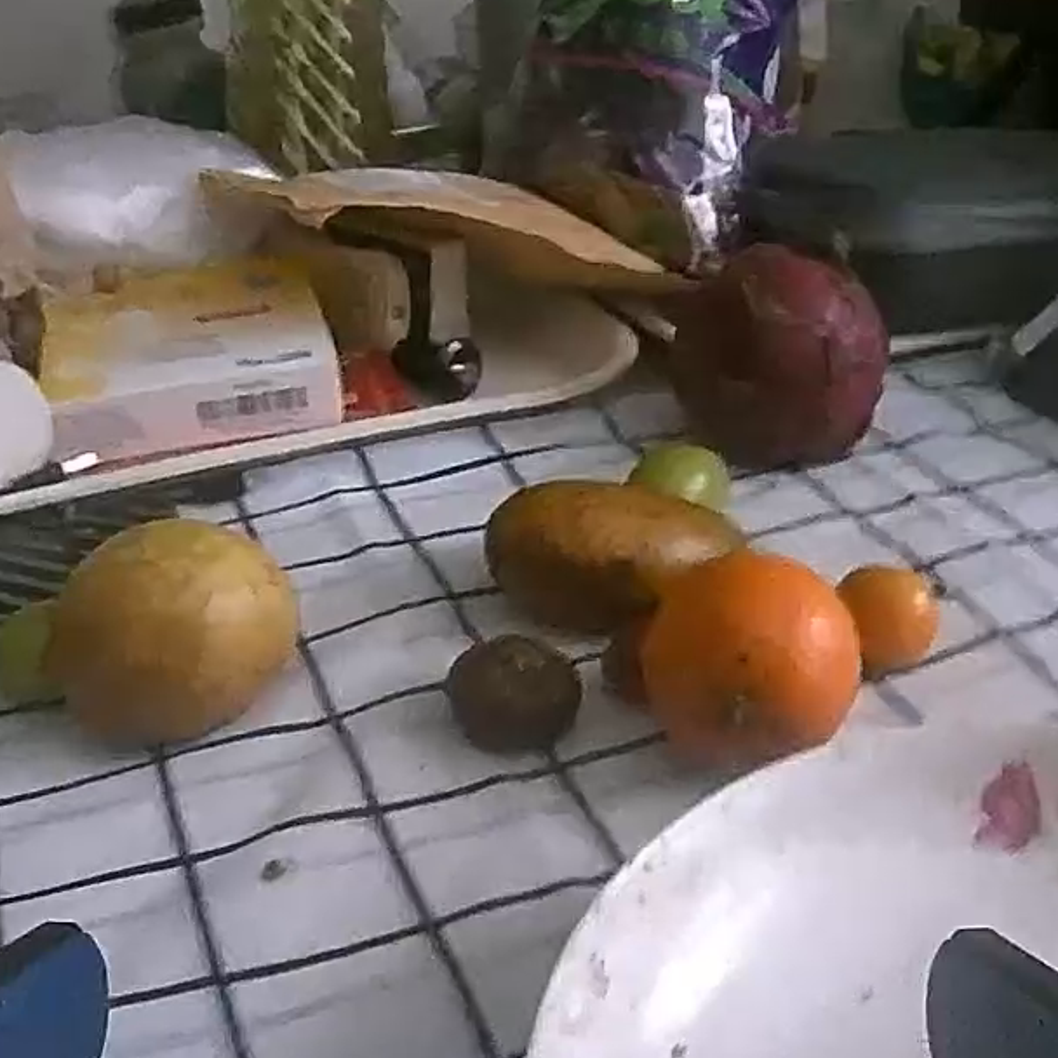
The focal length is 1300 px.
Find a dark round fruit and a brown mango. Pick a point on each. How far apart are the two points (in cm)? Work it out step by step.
Dark round fruit: at (514, 689), depth ≈ 31.7 cm
Brown mango: at (604, 550), depth ≈ 34.6 cm
Offset in the image plane ≈ 4.3 cm
Depth offset = 34.6 - 31.7 = 2.9 cm
Distance = sqrt(offset in the image plane^2 + depth offset^2) = sqrt(4.3^2 + 2.9^2) = 5.2 cm
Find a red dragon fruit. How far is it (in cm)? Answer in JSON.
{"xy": [778, 355], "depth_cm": 41.3}
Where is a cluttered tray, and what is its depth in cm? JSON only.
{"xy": [531, 381], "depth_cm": 50.1}
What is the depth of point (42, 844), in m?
0.292
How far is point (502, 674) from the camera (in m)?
0.319
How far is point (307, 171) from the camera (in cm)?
55.0
